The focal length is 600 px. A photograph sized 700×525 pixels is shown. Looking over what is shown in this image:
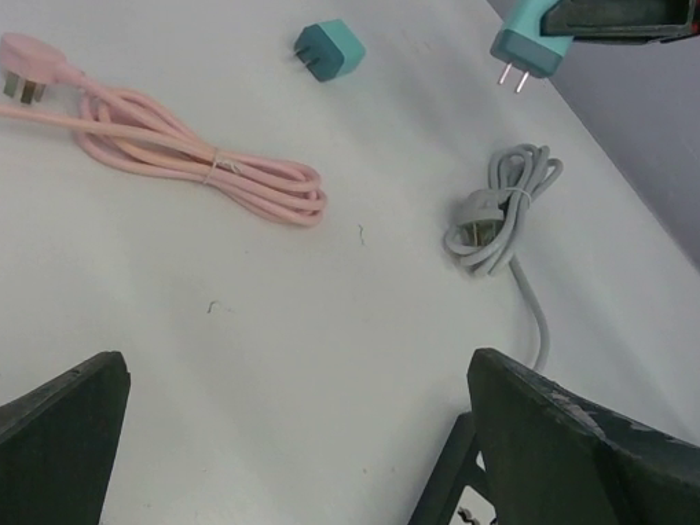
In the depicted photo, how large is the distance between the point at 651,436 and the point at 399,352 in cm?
32.0

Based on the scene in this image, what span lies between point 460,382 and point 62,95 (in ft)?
1.083

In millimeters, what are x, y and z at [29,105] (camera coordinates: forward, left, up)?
(358, 199, 98)

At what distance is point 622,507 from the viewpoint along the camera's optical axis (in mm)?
81

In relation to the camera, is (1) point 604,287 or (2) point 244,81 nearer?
(2) point 244,81

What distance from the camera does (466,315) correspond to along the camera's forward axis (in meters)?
0.460

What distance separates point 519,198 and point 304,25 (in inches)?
9.33

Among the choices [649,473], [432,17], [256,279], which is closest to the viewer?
[649,473]

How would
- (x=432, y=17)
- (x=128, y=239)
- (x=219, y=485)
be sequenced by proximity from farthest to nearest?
(x=432, y=17), (x=128, y=239), (x=219, y=485)

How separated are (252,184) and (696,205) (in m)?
0.566

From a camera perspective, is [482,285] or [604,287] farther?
[604,287]

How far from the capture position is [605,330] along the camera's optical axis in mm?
534

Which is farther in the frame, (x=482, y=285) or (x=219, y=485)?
(x=482, y=285)

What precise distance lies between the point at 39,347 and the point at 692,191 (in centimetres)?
70.6

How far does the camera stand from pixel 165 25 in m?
0.446

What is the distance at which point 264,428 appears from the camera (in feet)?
1.114

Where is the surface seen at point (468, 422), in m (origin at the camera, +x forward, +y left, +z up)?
(0.391, -0.077, -0.105)

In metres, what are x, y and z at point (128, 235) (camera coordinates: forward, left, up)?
(0.352, 0.134, 0.016)

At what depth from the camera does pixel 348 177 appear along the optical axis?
0.465 metres

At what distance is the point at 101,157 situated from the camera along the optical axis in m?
0.363

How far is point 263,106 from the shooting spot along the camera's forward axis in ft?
1.497

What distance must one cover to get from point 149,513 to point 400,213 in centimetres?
28.6

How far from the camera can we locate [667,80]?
690 mm
